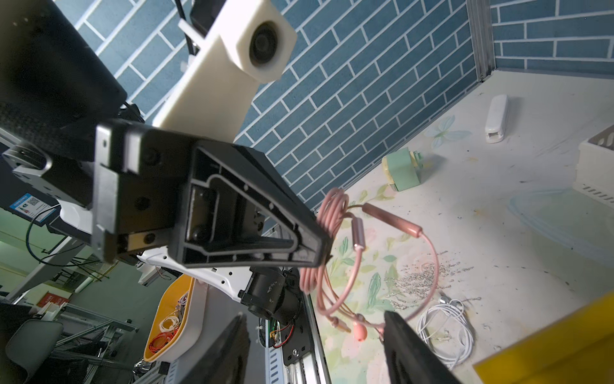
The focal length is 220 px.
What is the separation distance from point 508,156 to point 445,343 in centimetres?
35.2

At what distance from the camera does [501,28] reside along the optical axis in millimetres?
539

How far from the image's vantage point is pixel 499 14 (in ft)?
1.730

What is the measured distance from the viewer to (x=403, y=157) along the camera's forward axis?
1.559ft

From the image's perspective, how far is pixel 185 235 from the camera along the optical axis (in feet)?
0.380

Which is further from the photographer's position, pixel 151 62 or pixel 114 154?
pixel 151 62

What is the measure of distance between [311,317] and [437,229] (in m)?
0.305

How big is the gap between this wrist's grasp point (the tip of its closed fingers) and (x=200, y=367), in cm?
4.5

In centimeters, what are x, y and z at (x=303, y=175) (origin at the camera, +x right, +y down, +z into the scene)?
(-2.0, -7.0, 67.7)

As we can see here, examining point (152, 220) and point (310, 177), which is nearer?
point (152, 220)

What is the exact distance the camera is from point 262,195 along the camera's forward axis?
0.372 ft

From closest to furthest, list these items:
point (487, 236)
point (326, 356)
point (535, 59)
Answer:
1. point (487, 236)
2. point (326, 356)
3. point (535, 59)

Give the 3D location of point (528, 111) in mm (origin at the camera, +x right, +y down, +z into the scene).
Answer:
(463, -174, 457)

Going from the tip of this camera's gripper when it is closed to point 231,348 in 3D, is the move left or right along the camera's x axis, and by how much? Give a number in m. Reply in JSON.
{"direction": "left", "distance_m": 0.028}

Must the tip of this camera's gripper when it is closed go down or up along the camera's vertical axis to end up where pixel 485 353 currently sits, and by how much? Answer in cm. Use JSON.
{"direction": "down", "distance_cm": 14.0}

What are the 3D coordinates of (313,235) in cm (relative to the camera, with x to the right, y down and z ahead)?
(0.2, 1.6, 10.4)

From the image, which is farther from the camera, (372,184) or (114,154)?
(372,184)

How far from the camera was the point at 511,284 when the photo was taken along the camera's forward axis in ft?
1.019

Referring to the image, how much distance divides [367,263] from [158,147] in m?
0.441

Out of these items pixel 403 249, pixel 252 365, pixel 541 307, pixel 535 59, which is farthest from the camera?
pixel 535 59

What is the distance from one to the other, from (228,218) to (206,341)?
2.097 feet

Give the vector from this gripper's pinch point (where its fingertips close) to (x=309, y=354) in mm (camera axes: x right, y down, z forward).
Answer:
(-2, 229, 322)

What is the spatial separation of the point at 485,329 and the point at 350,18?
61.3cm

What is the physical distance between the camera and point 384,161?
499 mm

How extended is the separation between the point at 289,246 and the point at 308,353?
400 millimetres

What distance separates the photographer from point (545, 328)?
0.121 m

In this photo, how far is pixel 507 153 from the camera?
16.87 inches
